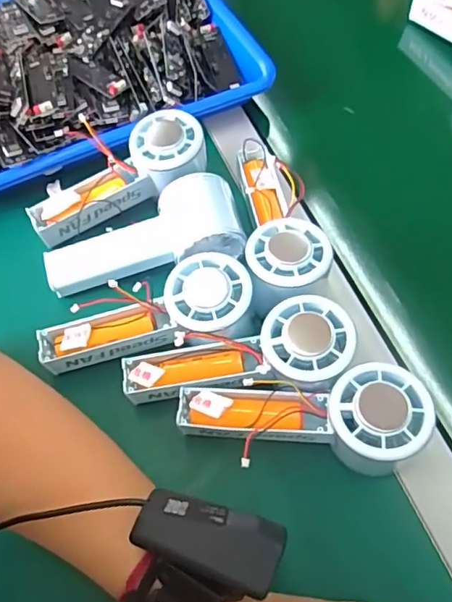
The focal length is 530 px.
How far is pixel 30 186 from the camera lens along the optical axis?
46.2 centimetres

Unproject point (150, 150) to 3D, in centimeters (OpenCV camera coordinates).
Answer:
(-6.0, -11.7, 41.0)

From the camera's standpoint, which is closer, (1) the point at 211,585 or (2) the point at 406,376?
(1) the point at 211,585

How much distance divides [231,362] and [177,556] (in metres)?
0.138

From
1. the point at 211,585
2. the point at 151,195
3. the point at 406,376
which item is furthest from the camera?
the point at 151,195

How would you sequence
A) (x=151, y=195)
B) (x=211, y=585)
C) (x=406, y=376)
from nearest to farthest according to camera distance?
(x=211, y=585)
(x=406, y=376)
(x=151, y=195)

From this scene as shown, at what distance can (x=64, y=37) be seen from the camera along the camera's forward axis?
501 mm

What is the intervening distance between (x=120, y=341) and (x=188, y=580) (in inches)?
6.39

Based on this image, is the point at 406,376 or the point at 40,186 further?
the point at 40,186

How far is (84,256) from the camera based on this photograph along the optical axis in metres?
0.398

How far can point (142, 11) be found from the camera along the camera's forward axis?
0.522 meters

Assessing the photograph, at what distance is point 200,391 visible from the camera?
0.339 meters

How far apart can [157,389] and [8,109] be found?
0.279 metres

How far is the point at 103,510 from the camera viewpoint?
0.261 meters

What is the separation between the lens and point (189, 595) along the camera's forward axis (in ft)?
0.819

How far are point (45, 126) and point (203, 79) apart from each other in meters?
0.160

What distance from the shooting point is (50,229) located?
40.9 centimetres

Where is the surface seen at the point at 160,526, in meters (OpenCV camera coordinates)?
(-0.032, 0.107, 0.246)

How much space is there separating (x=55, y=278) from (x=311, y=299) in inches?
7.53

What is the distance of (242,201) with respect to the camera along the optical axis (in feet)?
1.503

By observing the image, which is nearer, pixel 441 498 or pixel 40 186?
pixel 441 498

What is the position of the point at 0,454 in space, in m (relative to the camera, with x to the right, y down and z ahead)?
(-0.122, 0.083, 0.276)

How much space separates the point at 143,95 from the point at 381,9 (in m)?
0.724
